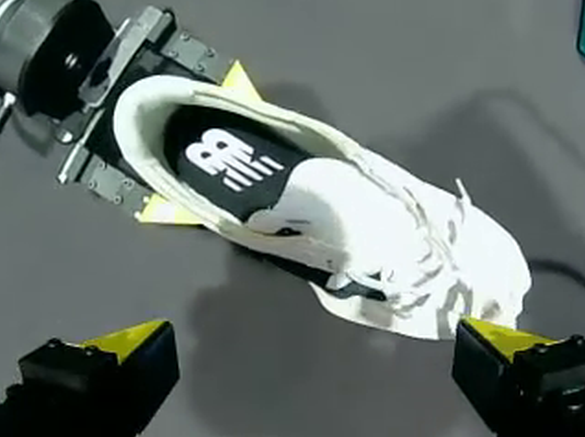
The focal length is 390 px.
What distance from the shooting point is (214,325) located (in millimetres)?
288

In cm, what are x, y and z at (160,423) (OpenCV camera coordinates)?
(-11.3, 17.7, 28.8)

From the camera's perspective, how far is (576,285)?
292mm

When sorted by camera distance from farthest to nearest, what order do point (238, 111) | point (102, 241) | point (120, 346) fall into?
1. point (102, 241)
2. point (238, 111)
3. point (120, 346)

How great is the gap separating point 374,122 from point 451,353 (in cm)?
20.0

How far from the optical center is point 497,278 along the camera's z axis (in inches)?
9.05

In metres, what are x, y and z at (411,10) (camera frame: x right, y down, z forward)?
(0.100, -0.176, 0.286)

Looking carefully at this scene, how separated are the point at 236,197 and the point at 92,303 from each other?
0.159 m

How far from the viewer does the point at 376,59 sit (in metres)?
0.287

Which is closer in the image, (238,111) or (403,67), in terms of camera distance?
(238,111)

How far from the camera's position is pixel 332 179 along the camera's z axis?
188mm

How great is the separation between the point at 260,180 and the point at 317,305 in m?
0.107

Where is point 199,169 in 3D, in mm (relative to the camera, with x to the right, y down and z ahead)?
(-60, -31, 246)

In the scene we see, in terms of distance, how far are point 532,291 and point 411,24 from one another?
254 mm

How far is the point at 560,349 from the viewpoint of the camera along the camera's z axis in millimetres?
72

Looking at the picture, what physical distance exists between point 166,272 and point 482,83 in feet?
0.985

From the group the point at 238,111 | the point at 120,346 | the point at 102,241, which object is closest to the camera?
the point at 120,346

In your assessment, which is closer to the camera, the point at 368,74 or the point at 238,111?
the point at 238,111

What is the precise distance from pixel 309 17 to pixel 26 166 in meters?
0.276

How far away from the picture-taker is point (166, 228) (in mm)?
286

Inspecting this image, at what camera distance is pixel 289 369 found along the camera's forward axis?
0.948ft

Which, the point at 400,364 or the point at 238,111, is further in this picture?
the point at 400,364

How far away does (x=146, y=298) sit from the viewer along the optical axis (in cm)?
28.7
